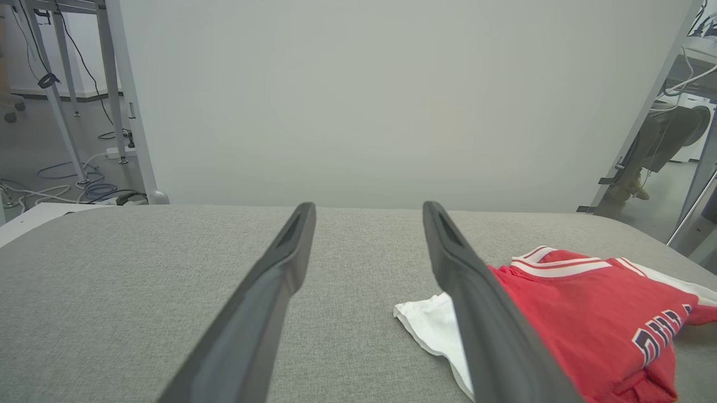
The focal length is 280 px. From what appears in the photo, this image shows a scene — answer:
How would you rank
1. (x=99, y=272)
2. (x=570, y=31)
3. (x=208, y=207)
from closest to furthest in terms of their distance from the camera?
(x=99, y=272), (x=208, y=207), (x=570, y=31)

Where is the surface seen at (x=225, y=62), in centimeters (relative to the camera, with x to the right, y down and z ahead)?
(-26.9, -26.2, 54.7)

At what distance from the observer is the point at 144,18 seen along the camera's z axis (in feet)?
1.638

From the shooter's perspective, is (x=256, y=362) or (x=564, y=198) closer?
(x=256, y=362)

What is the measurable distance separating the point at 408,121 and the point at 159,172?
605 mm

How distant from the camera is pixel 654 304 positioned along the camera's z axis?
0.808 feet

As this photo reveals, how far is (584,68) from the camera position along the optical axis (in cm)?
59.2

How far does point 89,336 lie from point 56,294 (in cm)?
7.9

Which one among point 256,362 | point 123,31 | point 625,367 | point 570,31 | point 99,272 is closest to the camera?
point 256,362

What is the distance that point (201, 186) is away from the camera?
2.197 feet

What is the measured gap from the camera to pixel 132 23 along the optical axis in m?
0.502

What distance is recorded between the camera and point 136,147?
0.617m

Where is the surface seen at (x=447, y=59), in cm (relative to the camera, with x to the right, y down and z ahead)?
(18.7, -27.9, 56.9)

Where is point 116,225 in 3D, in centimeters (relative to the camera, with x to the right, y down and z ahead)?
(-32.7, 4.6, 35.8)

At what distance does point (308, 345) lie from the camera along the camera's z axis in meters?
0.232

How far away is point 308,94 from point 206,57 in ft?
0.700

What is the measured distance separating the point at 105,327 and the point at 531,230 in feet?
1.894

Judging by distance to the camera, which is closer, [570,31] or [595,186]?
[570,31]

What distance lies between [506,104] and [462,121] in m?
0.106

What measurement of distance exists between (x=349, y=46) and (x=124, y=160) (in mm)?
1394

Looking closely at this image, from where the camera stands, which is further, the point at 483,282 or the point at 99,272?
the point at 99,272

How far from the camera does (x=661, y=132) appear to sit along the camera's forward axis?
132.6 centimetres

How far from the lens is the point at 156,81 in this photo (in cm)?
55.4
